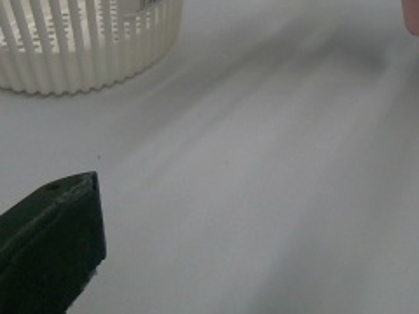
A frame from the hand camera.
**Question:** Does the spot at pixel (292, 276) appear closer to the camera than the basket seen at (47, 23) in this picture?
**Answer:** Yes

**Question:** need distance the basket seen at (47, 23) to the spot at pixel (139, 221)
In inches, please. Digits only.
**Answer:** 4.2

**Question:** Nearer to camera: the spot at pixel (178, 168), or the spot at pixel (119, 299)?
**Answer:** spot at pixel (119, 299)

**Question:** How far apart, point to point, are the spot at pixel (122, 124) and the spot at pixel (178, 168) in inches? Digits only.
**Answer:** 1.7

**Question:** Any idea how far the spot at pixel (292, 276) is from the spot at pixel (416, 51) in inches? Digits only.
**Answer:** 10.3

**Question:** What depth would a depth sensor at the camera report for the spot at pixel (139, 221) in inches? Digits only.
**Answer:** 7.1

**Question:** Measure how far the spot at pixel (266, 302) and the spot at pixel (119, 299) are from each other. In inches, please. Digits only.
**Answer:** 2.4

